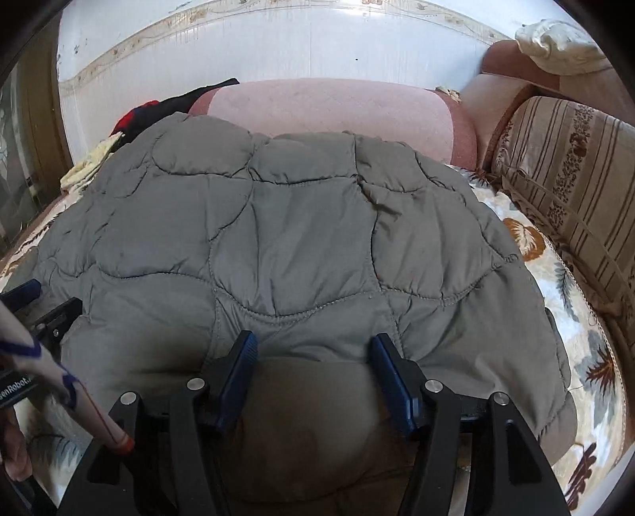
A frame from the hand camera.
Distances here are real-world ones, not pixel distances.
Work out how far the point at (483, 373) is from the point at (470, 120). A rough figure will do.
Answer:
around 72cm
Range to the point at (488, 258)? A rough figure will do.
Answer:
around 13cm
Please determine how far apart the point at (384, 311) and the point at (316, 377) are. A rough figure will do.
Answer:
around 5cm
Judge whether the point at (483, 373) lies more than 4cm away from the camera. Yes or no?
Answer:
yes
